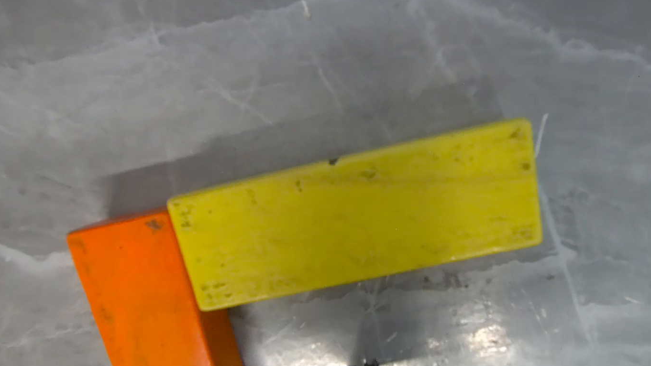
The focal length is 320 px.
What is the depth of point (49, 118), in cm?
9.2
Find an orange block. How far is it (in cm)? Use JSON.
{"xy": [170, 344], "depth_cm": 8.8}
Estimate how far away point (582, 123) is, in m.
0.088
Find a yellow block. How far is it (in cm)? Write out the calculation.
Position in the image: (431, 201)
Edge pixels: (182, 253), (536, 179)
Span in pixels = √((536 - 182)² + (253 - 179)²) = 362 px
Physical span ≈ 8.9 cm
Depth = focal length × physical span / span in pixels = 320 × 8.9 / 362 = 7.9 cm
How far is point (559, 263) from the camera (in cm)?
9.6
